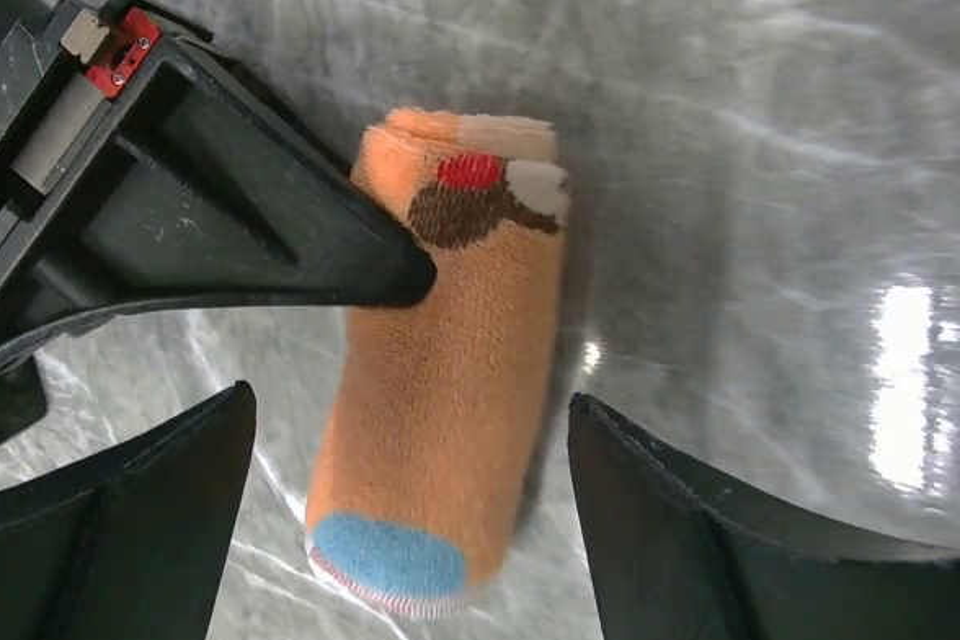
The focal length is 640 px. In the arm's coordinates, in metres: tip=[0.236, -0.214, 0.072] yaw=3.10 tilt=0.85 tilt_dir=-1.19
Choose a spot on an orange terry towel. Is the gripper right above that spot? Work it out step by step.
Orange terry towel: pixel (431, 431)
Spot straight below the gripper: (434, 393)
Error right in the image ≈ -0.001 m
Error up in the image ≈ -0.010 m
Image right, in the arm's axes = (cos(yaw), sin(yaw)) = (cos(3.10), sin(3.10)) = (-0.999, 0.042)
Image up, in the arm's axes = (-sin(yaw), cos(yaw)) = (-0.042, -0.999)
Move = error right · image right + error up · image up = -0.001 · (-0.999, 0.042) + (-0.010) · (-0.042, -0.999) = (0.001, 0.010) m
Goal = tip + move = (0.236, -0.214) + (0.001, 0.010) = (0.237, -0.204) m
Length of the move = √(0.001² + 0.010²) = 0.010 m
Lined up (within 0.02 m)? 0.010 < 0.02, so yes
